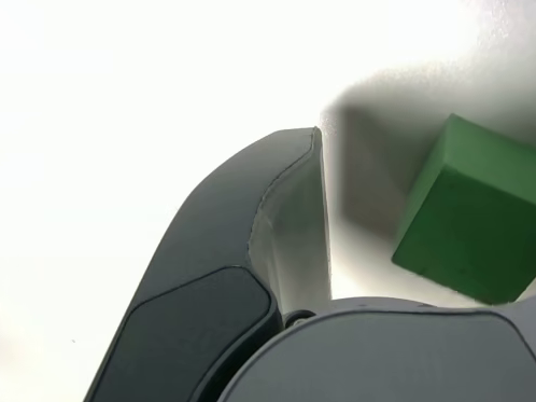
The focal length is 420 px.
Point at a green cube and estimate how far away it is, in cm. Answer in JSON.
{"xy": [481, 213], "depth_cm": 11.7}
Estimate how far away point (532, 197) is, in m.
0.114
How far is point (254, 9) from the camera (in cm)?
15.2
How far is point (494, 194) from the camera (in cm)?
11.3
